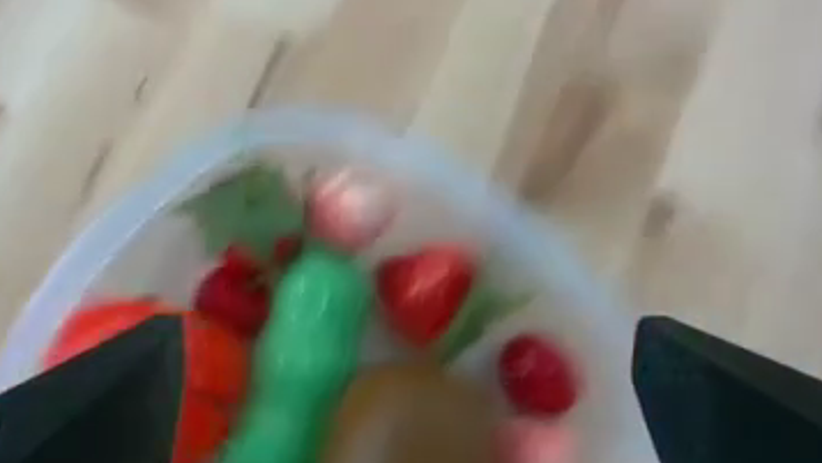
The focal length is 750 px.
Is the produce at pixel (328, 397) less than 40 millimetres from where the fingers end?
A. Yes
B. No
B. No

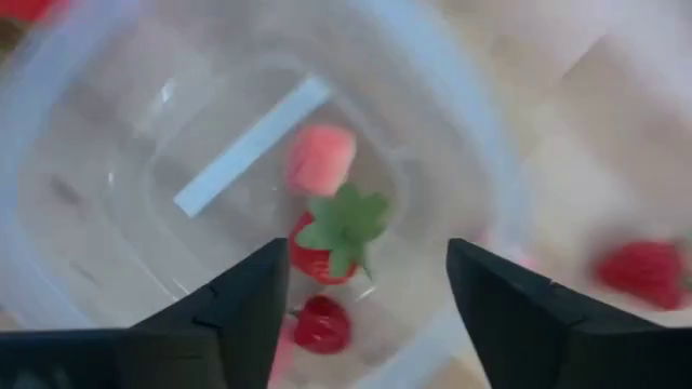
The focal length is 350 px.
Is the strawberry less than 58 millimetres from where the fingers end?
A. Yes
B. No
A. Yes

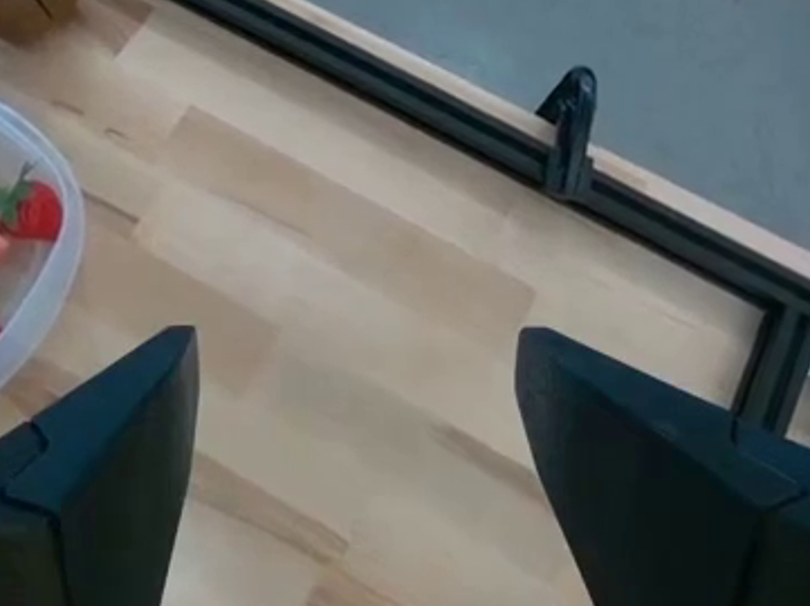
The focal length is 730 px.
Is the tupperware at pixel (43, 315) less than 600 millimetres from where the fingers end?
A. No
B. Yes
B. Yes

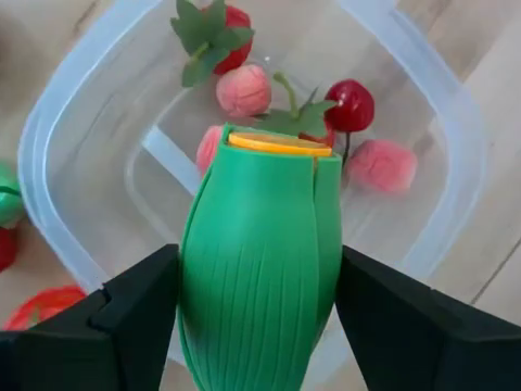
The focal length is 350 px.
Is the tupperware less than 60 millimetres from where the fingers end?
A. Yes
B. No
B. No

